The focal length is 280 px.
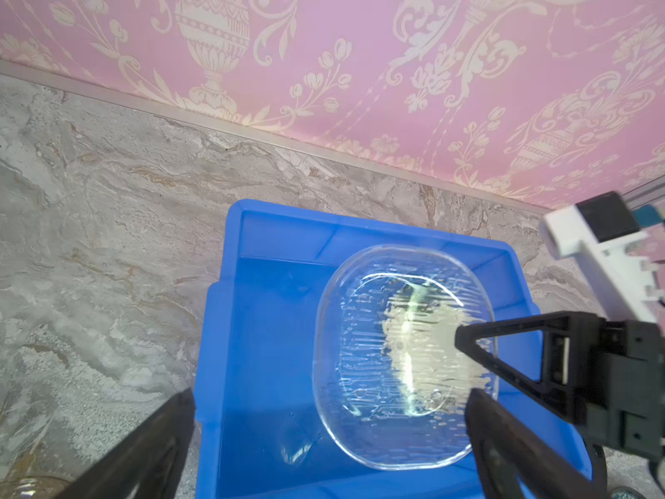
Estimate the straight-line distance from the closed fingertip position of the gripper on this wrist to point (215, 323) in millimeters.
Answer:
141

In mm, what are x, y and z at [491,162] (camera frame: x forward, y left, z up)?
(531, -300, 155)

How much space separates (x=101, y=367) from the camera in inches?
9.81

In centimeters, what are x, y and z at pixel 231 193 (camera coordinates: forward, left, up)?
(36.6, 13.3, 7.0)

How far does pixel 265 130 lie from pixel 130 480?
0.431 meters

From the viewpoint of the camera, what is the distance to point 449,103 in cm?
41.8

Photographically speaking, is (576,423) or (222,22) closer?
(576,423)

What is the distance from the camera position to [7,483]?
8.05 inches

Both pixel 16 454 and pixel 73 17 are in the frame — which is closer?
pixel 16 454

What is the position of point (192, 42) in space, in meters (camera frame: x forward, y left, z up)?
(0.335, 0.171, 0.236)

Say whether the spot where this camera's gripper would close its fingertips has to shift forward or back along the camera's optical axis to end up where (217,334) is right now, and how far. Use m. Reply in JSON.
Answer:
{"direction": "forward", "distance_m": 0.109}

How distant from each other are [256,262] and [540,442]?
0.988 ft

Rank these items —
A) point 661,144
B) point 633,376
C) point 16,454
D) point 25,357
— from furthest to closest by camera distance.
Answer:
point 661,144, point 25,357, point 16,454, point 633,376

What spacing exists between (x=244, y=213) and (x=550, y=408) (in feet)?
0.875

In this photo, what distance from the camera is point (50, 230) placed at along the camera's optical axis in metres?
0.275

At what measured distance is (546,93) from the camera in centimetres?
41.0

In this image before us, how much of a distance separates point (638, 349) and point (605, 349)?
0.016 meters

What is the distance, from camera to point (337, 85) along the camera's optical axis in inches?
15.27

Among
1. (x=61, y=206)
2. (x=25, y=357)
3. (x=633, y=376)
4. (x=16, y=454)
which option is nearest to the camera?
(x=633, y=376)

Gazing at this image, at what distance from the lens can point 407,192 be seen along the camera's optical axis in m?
0.495

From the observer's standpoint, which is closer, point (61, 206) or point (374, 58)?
point (61, 206)

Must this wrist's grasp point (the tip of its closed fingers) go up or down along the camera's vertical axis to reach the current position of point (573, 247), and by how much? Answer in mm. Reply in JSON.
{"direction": "up", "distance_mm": 51}

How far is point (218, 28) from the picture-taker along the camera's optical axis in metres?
0.323

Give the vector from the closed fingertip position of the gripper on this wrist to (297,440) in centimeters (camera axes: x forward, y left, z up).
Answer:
(18.2, 3.4, -12.7)

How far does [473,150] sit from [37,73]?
64.3 centimetres

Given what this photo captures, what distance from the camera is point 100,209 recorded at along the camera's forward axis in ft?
0.982

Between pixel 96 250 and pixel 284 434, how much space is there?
0.258 m
